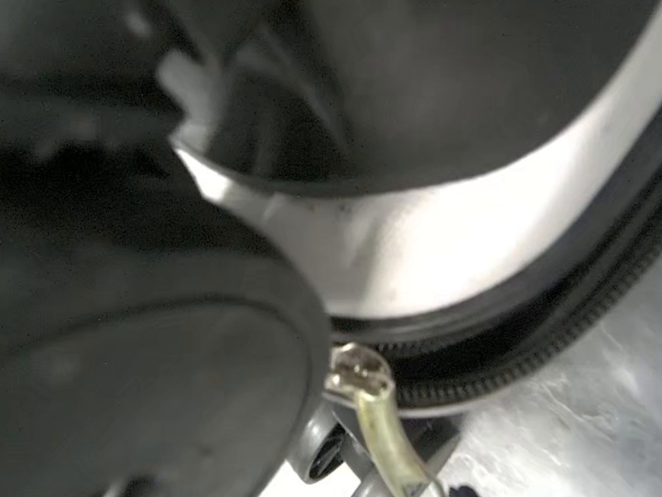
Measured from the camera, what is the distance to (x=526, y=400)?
19.2cm

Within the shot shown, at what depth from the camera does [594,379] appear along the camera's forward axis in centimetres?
18.5

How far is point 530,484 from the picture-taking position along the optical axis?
0.18 metres

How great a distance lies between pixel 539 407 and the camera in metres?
0.19

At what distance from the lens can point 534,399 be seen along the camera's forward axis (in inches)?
7.51
